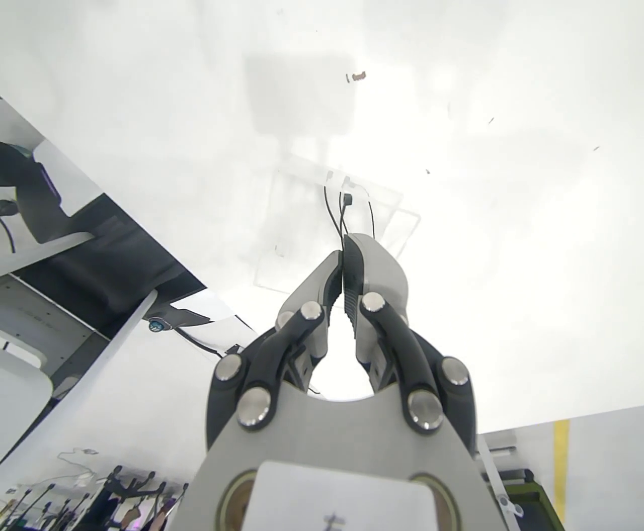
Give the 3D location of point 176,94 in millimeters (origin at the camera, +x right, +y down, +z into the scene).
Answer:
(-107, -100, 146)

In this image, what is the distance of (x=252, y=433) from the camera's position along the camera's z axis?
5.4 centimetres

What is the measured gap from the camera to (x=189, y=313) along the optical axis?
0.688 m

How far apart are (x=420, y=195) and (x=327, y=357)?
0.738ft

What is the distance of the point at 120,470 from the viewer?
7.150ft

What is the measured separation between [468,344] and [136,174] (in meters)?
0.360

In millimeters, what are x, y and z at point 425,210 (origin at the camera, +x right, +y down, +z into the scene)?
(68, -30, 180)

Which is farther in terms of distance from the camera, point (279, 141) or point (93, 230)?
point (93, 230)

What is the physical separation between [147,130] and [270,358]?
0.186 metres

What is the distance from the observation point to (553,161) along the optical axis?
6.20 inches

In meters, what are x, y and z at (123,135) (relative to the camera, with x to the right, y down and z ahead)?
(-0.155, -0.081, 0.159)

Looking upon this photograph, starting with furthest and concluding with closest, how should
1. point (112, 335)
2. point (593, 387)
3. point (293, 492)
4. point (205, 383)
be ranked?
point (205, 383) > point (112, 335) > point (593, 387) > point (293, 492)

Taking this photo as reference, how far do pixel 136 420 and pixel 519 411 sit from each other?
100.21 inches

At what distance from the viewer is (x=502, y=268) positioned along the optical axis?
20.5 cm

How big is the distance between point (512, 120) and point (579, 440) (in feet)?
8.701

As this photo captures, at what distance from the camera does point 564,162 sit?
0.157 metres

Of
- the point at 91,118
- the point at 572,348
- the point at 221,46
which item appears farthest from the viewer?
the point at 572,348

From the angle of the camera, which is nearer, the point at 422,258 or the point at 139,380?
the point at 422,258

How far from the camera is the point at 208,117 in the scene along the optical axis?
152 millimetres

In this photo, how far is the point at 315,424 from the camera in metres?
0.055

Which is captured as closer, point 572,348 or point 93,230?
point 572,348

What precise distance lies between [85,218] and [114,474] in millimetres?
3221

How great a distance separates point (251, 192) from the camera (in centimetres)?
17.8
